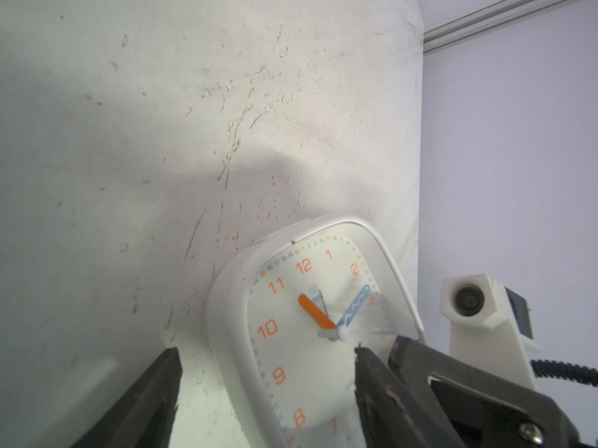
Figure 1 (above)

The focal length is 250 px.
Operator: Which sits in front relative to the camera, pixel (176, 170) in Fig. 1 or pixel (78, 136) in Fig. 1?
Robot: Pixel (78, 136) in Fig. 1.
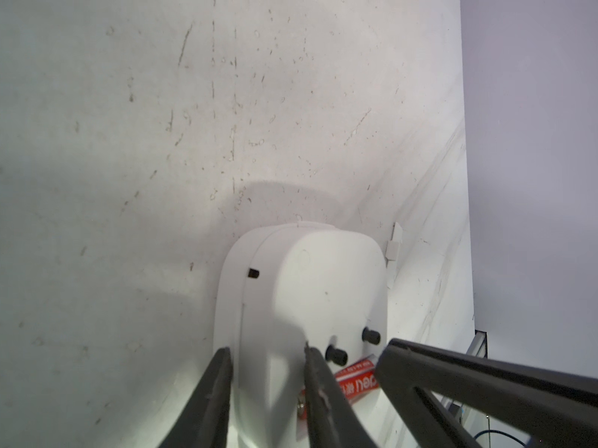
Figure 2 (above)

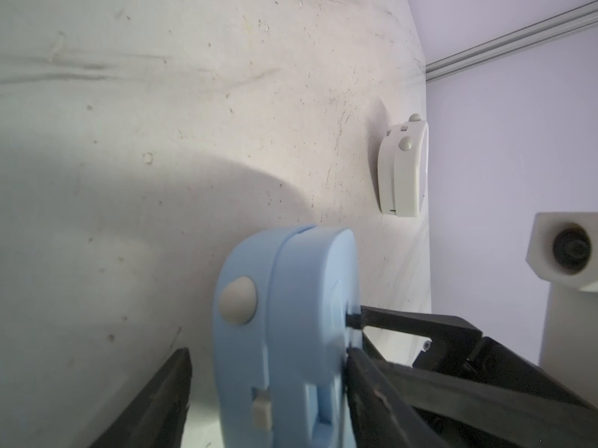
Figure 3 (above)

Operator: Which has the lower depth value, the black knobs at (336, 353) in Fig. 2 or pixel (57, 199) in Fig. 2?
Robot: Pixel (57, 199) in Fig. 2.
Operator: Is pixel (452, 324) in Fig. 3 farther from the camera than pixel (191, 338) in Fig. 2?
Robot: Yes.
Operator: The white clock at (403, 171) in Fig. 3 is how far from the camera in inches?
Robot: 10.6 inches.
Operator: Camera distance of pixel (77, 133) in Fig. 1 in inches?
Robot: 2.8 inches.
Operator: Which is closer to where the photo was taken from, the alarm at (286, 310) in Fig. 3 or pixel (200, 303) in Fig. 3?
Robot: The alarm at (286, 310) in Fig. 3.
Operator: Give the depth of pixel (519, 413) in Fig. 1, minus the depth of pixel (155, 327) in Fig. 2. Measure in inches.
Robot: 1.2 inches.
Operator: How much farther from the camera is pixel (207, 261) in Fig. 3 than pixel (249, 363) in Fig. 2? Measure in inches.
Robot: 0.8 inches.
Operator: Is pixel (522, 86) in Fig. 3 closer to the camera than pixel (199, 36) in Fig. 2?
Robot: No.
